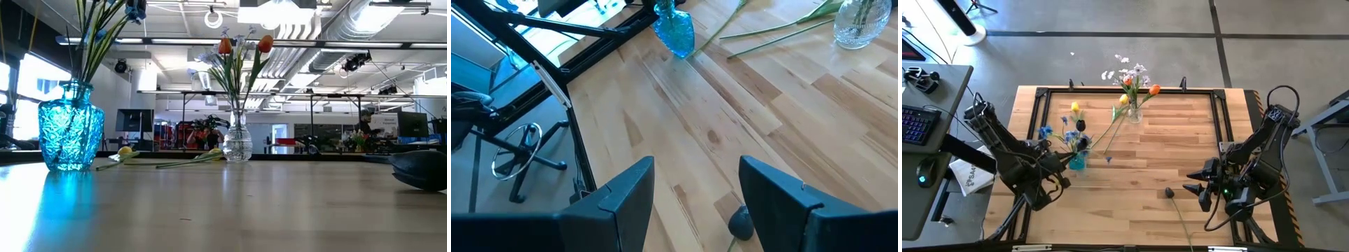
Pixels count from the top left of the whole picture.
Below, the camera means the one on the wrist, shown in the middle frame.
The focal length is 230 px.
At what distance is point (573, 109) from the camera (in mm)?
622

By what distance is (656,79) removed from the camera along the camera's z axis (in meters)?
0.561

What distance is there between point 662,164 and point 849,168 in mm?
299

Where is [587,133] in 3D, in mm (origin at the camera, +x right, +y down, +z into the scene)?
(-226, 20, 553)

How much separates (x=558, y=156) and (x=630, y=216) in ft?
6.471

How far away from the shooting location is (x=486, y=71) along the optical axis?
288.1 cm

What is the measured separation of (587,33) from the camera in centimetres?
62.3

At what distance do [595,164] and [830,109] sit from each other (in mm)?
467

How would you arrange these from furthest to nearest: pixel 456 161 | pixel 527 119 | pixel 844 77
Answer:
pixel 456 161 → pixel 527 119 → pixel 844 77

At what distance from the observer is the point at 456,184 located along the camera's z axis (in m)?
2.117

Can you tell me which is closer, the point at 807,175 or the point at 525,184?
the point at 807,175

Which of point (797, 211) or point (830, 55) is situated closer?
point (797, 211)

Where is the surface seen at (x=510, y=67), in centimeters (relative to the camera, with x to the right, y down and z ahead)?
(-212.7, -74.6, 282.7)

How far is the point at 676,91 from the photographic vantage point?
0.518 m

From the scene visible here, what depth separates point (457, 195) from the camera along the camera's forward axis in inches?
79.67

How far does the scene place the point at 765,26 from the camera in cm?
51.9

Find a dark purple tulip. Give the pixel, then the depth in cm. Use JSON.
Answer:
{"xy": [740, 222], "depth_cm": 31.6}

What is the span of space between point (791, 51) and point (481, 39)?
354.5cm
